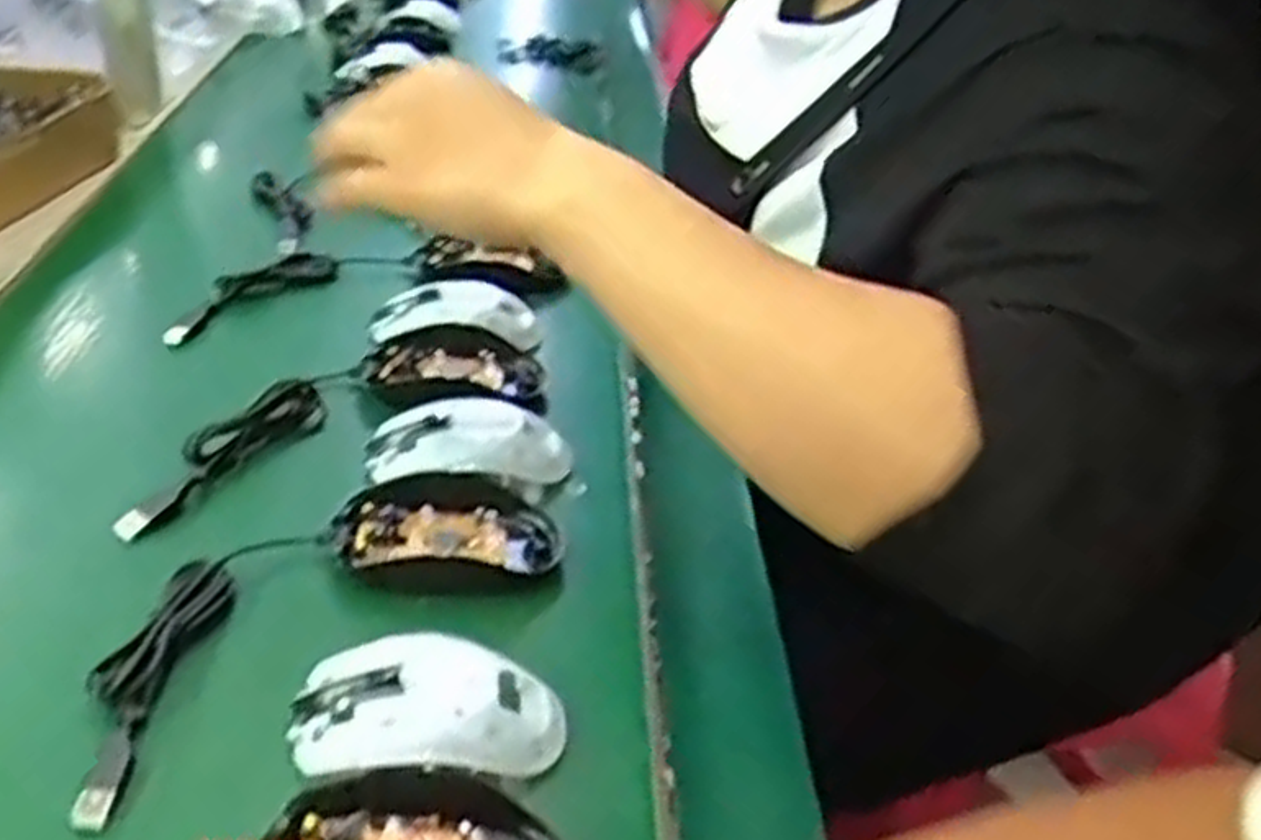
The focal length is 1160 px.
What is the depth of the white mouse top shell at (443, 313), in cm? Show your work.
Edge pixels: (369, 323), (543, 331)
Physical size ≈ 10.6 cm
Size in pixels = sqrt((543 - 369)^2 + (331 - 323)^2) = 174 px
Distance from the camera = focal length * physical size / size in pixels = 1160 * 10.6 / 174 = 70.7 cm
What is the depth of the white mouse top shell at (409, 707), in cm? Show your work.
Edge pixels: (290, 709), (566, 711)
Physical size ≈ 10.4 cm
Size in pixels = sqrt((566 - 290)^2 + (711 - 709)^2) = 276 px
Distance from the camera = focal length * physical size / size in pixels = 1160 * 10.4 / 276 = 43.7 cm
